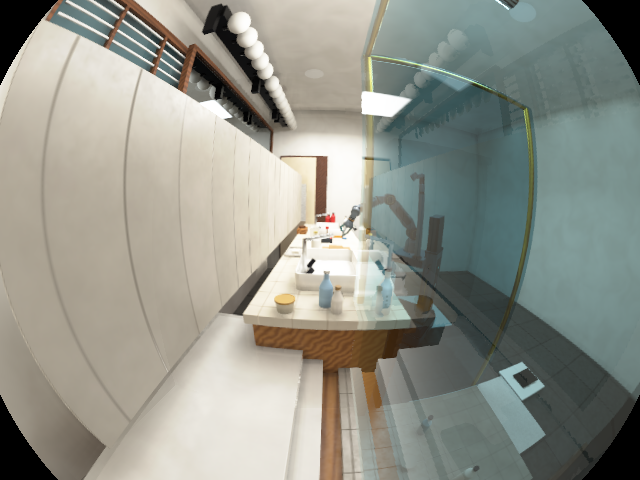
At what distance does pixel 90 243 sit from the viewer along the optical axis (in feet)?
0.737

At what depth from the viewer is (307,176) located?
3.521 m

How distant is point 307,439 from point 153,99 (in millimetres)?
1104

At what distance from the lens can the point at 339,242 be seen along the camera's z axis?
2314 millimetres

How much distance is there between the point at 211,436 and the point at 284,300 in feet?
2.089

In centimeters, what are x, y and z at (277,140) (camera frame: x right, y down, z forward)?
(-76.8, -179.8, 353.7)

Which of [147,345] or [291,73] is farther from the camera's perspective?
[291,73]

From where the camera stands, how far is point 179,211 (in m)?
0.519

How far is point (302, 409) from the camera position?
65.2cm

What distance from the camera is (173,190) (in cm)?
48.1

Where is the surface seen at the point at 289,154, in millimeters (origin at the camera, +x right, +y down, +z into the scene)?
(-544, -1524, 3589)

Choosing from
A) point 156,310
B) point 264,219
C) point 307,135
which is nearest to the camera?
point 156,310

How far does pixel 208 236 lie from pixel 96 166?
495mm

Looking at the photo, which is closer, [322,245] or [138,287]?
[138,287]

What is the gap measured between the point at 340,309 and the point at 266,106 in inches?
143.04

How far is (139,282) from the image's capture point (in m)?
0.360

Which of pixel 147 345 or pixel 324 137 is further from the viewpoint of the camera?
pixel 324 137

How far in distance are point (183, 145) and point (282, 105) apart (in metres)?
2.420

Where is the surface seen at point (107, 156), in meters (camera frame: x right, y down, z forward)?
(-0.406, -0.159, 0.241)

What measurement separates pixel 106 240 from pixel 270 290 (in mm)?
898

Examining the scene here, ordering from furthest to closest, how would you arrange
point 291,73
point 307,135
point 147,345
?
point 307,135, point 291,73, point 147,345

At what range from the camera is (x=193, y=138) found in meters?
0.535

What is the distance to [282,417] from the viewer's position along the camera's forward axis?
559 millimetres
